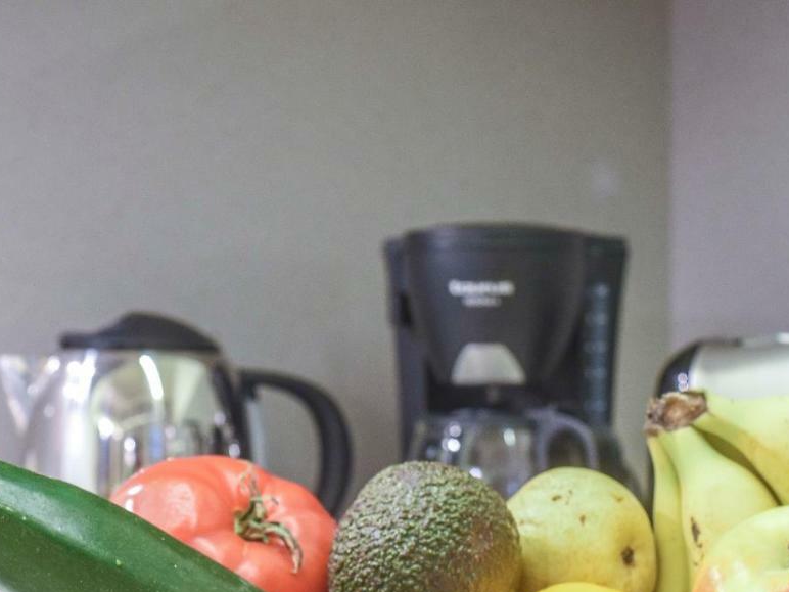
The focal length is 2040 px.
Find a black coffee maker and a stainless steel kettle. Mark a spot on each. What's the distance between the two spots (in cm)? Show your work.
Black coffee maker: pixel (508, 347), depth ≈ 109.7 cm
Stainless steel kettle: pixel (152, 405), depth ≈ 105.7 cm
Offset in the image plane ≈ 18.7 cm
Depth offset = 109.7 − 105.7 = 4.0 cm
Distance = √(offset in the image plane² + depth offset²) = √(18.7² + 4.0²) = 19.1 cm
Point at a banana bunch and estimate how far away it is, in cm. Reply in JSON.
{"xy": [747, 475], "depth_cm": 84.0}
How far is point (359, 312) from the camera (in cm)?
128.5
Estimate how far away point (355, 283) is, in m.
1.28
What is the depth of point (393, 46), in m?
1.29
